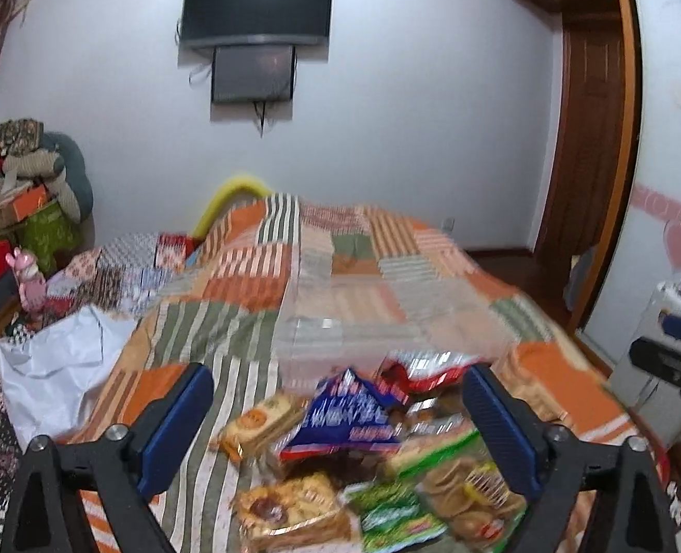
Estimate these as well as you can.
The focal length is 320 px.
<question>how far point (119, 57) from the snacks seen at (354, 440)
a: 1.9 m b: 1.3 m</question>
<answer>a: 1.9 m</answer>
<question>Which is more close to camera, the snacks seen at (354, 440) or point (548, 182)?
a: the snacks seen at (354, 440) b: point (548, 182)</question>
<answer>a: the snacks seen at (354, 440)</answer>
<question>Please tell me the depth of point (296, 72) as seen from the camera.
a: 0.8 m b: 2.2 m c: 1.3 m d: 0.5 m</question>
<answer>c: 1.3 m</answer>
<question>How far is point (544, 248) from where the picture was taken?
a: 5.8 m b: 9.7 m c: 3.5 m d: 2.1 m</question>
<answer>d: 2.1 m</answer>
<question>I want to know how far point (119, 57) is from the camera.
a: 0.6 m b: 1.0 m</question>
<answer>b: 1.0 m</answer>
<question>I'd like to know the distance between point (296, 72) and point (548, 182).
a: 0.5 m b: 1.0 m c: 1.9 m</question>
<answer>c: 1.9 m</answer>
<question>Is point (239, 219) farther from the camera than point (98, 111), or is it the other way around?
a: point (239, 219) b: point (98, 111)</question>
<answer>b: point (98, 111)</answer>
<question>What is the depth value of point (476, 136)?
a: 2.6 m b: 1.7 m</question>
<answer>b: 1.7 m</answer>
